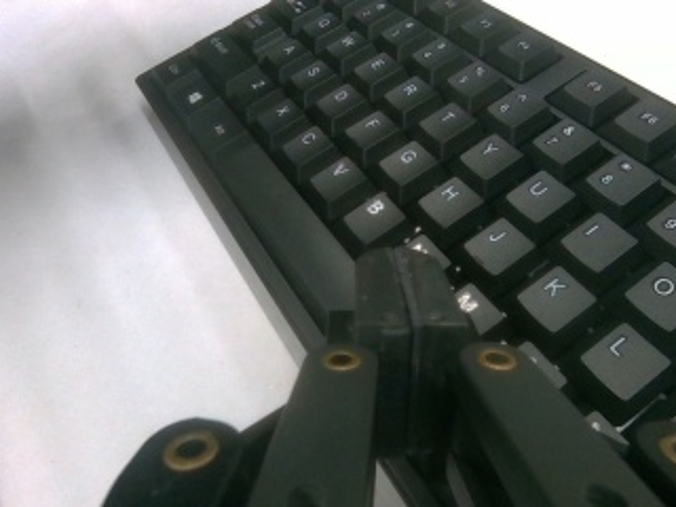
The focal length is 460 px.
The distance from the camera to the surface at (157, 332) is 6 inches.
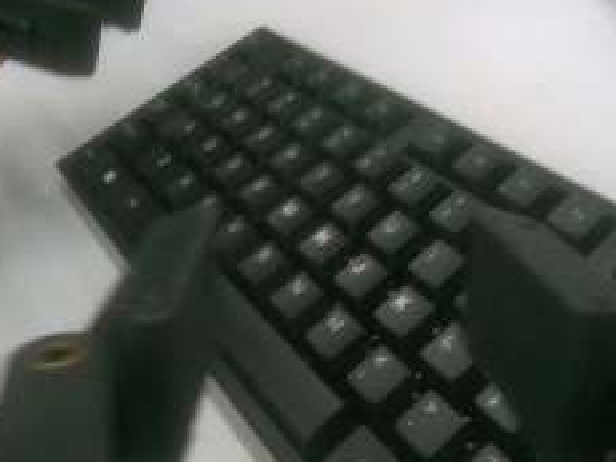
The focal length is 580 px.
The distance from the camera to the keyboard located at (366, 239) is 8 inches.
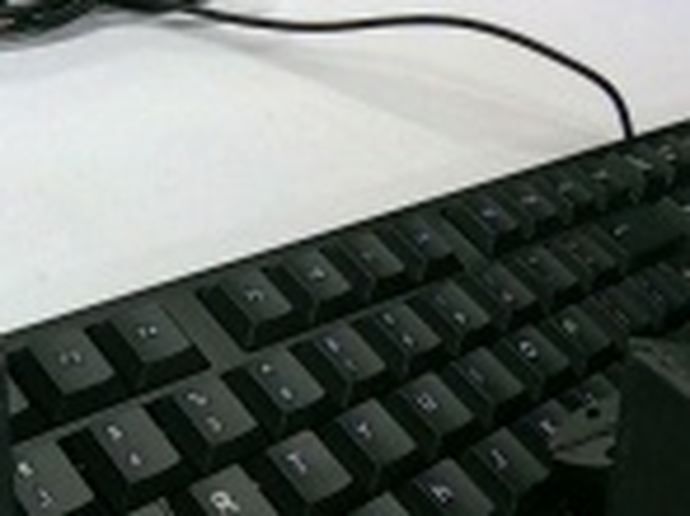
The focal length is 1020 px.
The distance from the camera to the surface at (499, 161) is 14 inches.
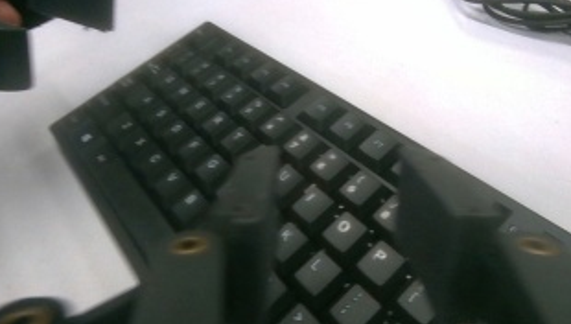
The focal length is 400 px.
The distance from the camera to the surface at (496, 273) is 3 inches.
